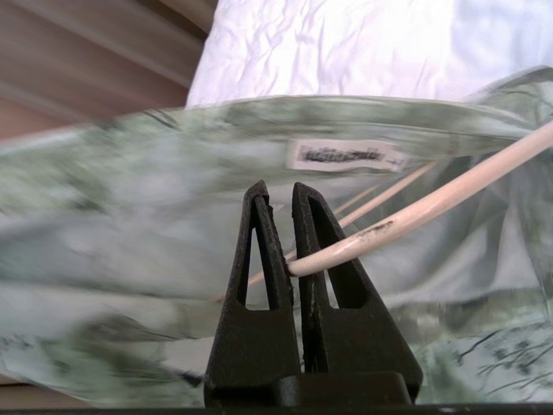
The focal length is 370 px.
How far back from the lens is the surface at (447, 68)? Give it in inches. Reply in plain English. Its depth is about 15.6in.
Quick one: the surface at (364, 64) nearer the lens than the surface at (72, 40)? Yes or no? Yes
how far away is the surface at (268, 51) from the camera in this shot
Give it in inches. Reply in plain English. I'd say 25.3in.
